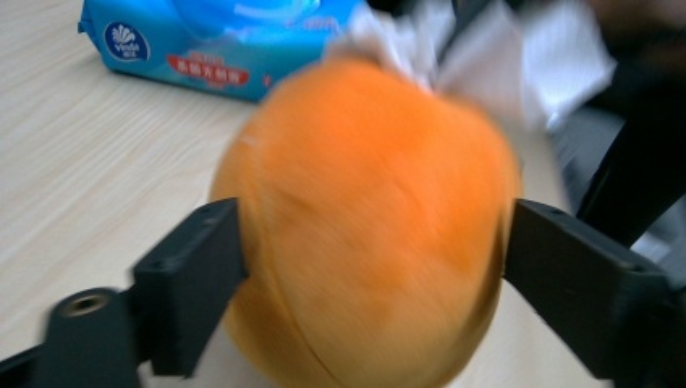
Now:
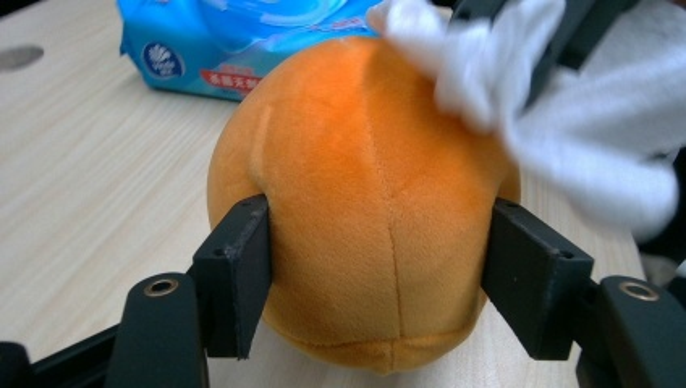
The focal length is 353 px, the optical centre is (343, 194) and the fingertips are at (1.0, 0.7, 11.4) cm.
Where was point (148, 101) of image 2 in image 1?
[106, 83]
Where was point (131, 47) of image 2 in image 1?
[92, 25]
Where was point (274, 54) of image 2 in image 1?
[246, 46]
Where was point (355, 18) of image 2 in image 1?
[329, 22]
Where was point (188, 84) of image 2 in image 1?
[152, 70]
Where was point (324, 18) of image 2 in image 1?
[298, 19]
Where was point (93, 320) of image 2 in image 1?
[34, 306]
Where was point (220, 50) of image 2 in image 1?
[191, 37]
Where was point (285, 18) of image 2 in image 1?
[260, 14]
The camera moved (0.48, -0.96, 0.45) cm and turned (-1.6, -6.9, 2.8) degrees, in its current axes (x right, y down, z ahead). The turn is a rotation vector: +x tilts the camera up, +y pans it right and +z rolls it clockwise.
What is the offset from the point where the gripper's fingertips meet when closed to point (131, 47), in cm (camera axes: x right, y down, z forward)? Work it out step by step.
Same point in image 1: (92, 25)
Lens distortion: small
Without the rotation = (92, 25) rotated by (1.6, 6.9, -2.8) degrees = (141, 37)
Disparity in x = 141 - 131 = 10 px
Pixels from centre = 141 - 343 = -202 px
Depth = (focal length · move right - pixels from centre · move ahead) / disparity = (353 · 0.48 - (-202) · 0.45) / 10 = (169.44 - (-90.9)) / 10 = 260.34 / 10 = 26.0 cm
Right of the camera ≈ -15.8 cm
Down from the camera ≈ -11.0 cm
Offset = (right, down, depth) - fingertips = (-15.8, -11.0, 26.0) - (1.0, 0.7, 11.4) = (-16.8, -11.7, 14.6) cm
Between the fingers? no
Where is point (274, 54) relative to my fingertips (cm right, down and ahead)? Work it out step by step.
Same point in image 1: (246, 46)
Lens distortion: small
Without the rotation = (246, 46) rotated by (1.6, 6.9, -2.8) degrees = (282, 42)
Disparity in y = 42 - 54 = -12 px
Pixels from centre = 42 - 194 = -152 px
Depth = (focal length · move down - pixels from centre · move ahead) / disparity = (353 · (-0.96) - (-152) · 0.45) / (-12) = (-338.88 - (-68.4)) / (-12) = -270.48 / (-12) = 22.5 cm
Right of the camera = (x - centre x) · depth / focal length = (274 - 343) · 22.5 / 353 = -4.4 cm
Down from the camera = (y - centre y) · depth / focal length = (54 - 194) · 22.5 / 353 = -8.9 cm
Offset = (right, down, depth) - fingertips = (-4.4, -8.9, 22.5) - (1.0, 0.7, 11.4) = (-5.4, -9.6, 11.1) cm
Between the fingers? no
